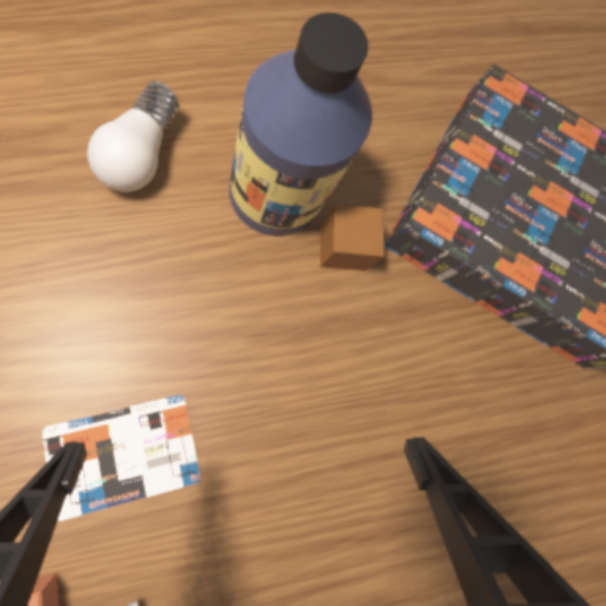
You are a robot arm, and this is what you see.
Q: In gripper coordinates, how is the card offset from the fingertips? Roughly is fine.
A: Left 7 centimeters, then down 10 centimeters, then forward 9 centimeters
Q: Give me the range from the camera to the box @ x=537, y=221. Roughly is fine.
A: Approximately 30 centimeters
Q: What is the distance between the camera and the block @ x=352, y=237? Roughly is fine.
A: Approximately 28 centimeters
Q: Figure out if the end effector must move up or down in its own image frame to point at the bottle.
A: Up
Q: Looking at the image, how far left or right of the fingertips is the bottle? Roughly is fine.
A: Right 3 centimeters
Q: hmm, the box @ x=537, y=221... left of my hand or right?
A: Right
